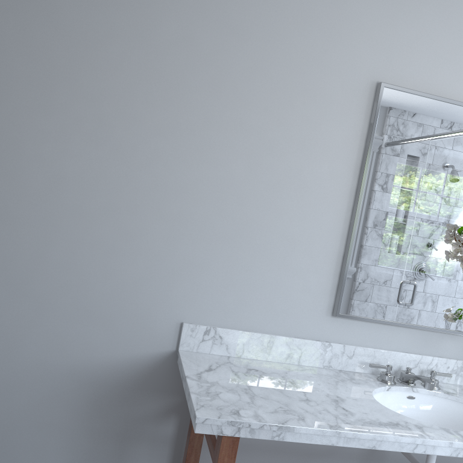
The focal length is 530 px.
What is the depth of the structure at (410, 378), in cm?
222.7
